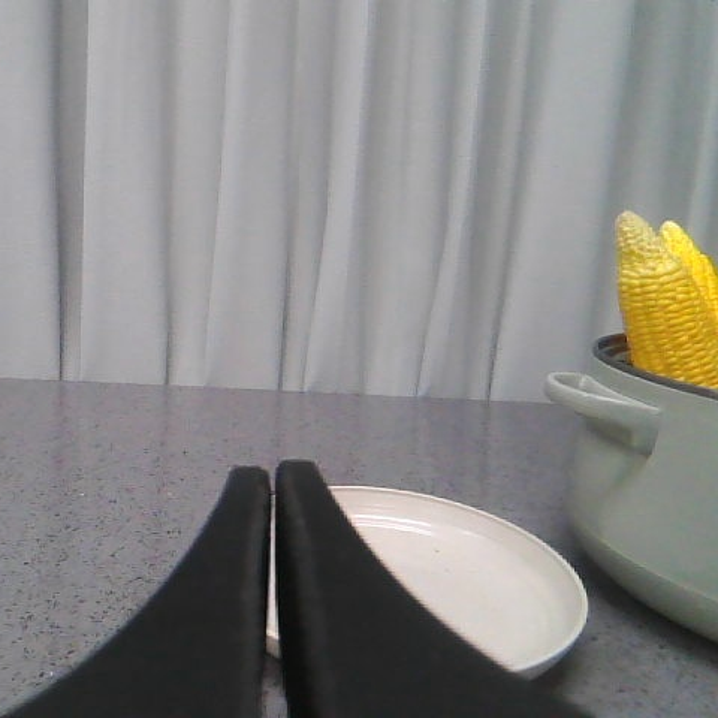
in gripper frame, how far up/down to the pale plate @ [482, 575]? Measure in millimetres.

216 down

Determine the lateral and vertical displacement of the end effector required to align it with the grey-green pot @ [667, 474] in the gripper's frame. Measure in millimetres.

203 right, 136 down

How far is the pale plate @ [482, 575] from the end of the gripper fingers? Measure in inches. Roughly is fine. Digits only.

14

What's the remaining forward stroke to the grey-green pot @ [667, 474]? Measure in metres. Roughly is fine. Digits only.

0.22

